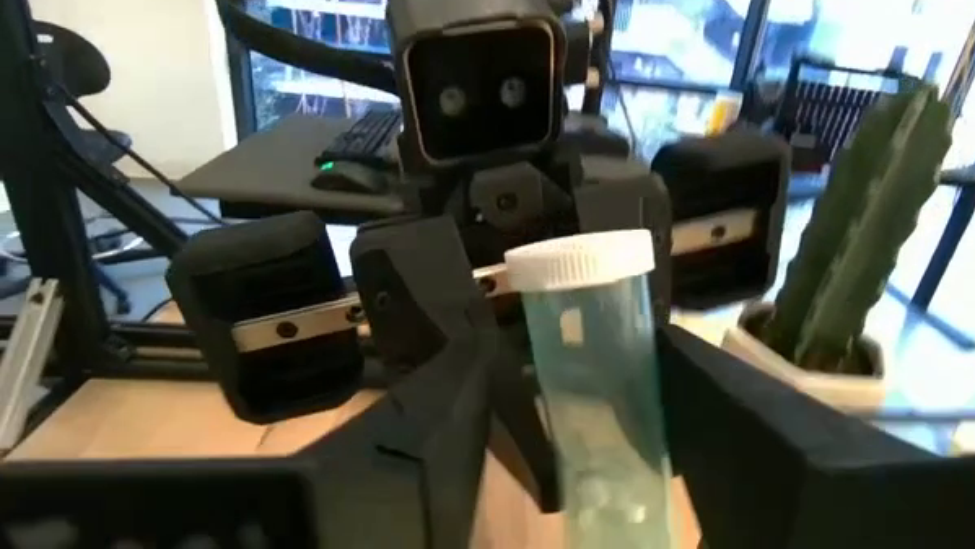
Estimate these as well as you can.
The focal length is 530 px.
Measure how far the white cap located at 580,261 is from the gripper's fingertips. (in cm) 2.8 cm
